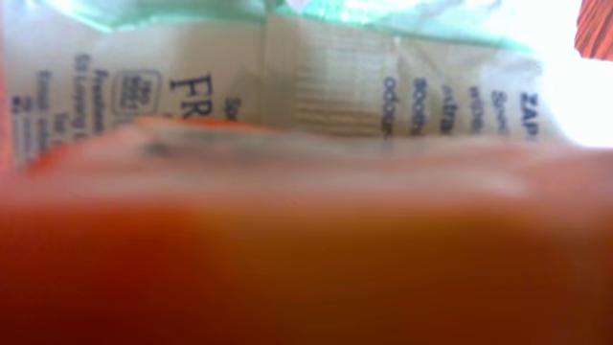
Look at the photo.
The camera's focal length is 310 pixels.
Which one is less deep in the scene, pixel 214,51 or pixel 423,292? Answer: Pixel 423,292
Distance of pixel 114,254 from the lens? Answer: About 2.8 inches
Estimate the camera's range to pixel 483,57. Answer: About 5.3 inches
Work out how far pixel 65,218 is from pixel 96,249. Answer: About 0.5 inches
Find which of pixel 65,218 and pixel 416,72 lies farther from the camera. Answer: Pixel 416,72
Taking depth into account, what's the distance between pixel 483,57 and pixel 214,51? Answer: About 4.5 inches
